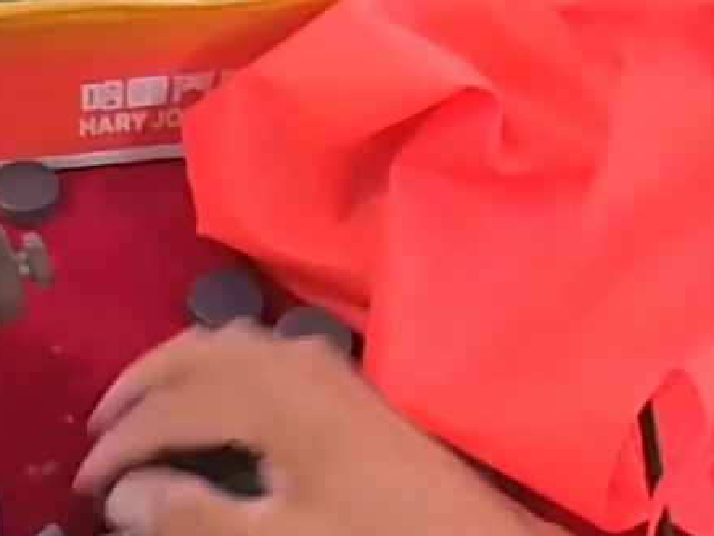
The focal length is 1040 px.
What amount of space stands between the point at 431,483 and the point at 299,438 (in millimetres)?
44

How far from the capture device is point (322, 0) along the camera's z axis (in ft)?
1.515

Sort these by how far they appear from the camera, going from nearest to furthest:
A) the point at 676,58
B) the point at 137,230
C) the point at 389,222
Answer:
the point at 676,58 < the point at 389,222 < the point at 137,230

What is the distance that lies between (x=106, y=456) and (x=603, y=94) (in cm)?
21.8

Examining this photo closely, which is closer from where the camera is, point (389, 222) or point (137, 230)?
point (389, 222)

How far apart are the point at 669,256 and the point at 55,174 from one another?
0.902 feet

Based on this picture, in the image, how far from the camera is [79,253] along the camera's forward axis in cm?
46.7

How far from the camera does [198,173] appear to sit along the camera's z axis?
0.464 m

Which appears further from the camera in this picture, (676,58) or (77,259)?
(77,259)

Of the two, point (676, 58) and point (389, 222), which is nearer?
point (676, 58)

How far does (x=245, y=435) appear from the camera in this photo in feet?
1.137

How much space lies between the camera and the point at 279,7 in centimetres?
45.7

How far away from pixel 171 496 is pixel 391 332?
118 millimetres

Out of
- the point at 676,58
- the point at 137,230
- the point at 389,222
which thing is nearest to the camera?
the point at 676,58

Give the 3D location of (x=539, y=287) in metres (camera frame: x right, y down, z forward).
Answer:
(0.061, 0.008, 0.387)

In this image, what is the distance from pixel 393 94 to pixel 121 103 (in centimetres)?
13.7

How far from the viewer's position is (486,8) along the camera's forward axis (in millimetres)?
434

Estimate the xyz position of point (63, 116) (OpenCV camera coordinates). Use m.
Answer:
(-0.140, -0.072, 0.477)

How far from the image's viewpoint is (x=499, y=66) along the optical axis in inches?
16.59

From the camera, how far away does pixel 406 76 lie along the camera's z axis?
42.0cm

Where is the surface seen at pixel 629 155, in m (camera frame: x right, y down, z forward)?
(0.089, -0.038, 0.388)

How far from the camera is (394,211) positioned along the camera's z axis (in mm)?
433

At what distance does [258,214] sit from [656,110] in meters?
0.163
